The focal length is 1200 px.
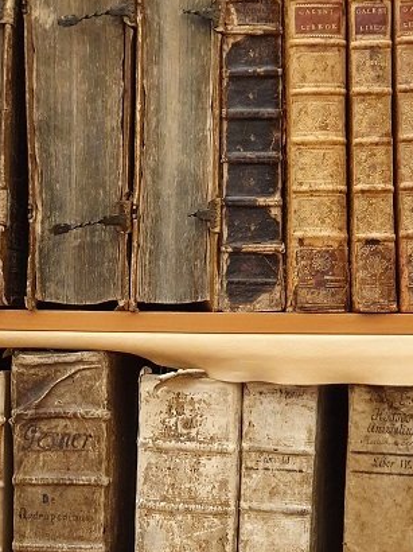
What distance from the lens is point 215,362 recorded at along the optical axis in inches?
45.9

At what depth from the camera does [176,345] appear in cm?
117

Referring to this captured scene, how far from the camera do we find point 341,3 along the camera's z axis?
46.4 inches

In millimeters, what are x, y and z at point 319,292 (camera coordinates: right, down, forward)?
(110, 16, 1172)

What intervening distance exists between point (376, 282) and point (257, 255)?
119mm

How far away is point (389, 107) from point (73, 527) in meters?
0.51

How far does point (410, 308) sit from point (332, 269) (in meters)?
0.08

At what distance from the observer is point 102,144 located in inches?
47.2

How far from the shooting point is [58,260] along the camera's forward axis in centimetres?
120

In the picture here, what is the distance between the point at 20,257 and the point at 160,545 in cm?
33

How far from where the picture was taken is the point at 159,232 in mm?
1191

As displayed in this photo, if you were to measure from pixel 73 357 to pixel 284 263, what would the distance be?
0.23 meters

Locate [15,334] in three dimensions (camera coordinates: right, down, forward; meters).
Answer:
(-0.19, 0.06, 1.19)

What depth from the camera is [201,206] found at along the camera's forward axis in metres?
1.19

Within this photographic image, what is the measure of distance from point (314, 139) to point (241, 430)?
0.29 m

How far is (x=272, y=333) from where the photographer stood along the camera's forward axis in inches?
45.8

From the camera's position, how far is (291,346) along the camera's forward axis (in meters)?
1.16

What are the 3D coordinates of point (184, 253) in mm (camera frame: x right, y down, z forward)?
(-21, -22, 1190)
